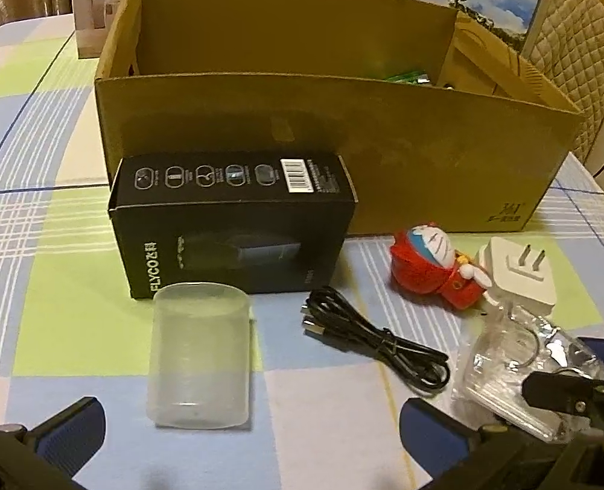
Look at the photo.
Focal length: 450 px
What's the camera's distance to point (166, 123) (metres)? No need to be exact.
0.23 m.
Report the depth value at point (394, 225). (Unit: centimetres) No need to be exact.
33 cm.
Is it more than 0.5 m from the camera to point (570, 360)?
No.
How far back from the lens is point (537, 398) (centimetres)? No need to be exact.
20 cm.
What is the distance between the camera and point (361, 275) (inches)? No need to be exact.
12 in.
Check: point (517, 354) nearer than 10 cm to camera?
No.
